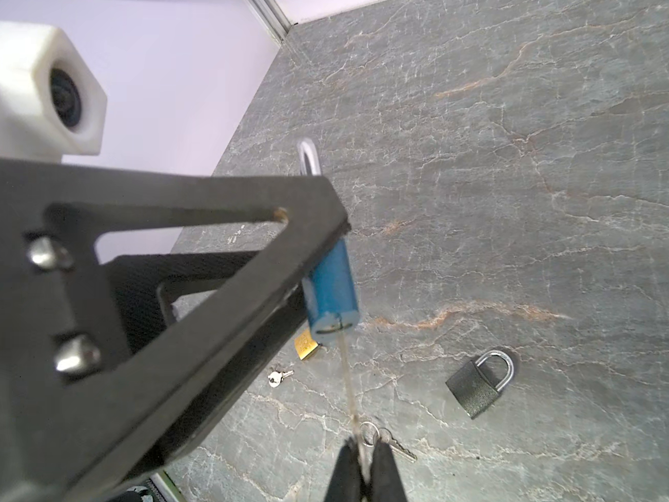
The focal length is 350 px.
physical length of the black padlock @ column 467, row 384: 5.2 centimetres.
